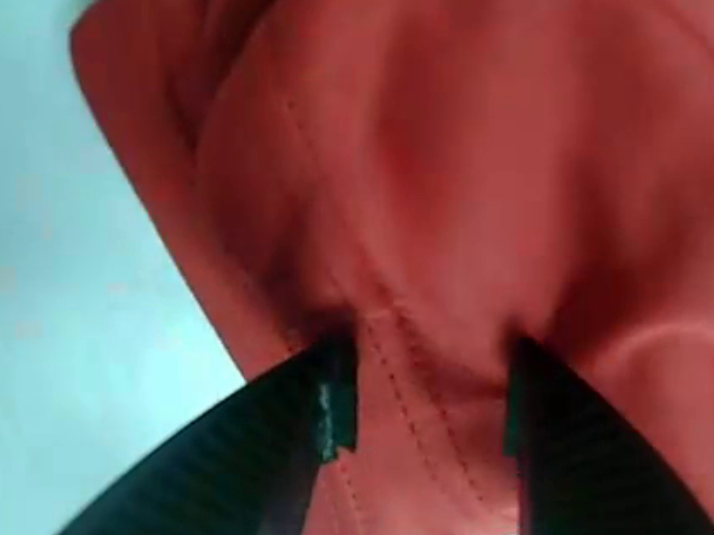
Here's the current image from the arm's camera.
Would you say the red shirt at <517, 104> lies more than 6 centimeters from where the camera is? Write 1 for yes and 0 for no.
1

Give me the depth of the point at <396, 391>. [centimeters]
It's roughly 13.5 centimeters from the lens.

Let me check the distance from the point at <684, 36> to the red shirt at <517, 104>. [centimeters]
I get 2.5 centimeters.

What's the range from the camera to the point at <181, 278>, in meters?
Close to 0.136 meters.

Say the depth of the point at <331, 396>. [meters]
Roughly 0.121 meters.

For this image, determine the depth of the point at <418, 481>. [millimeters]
Somewhere near 143 millimeters.

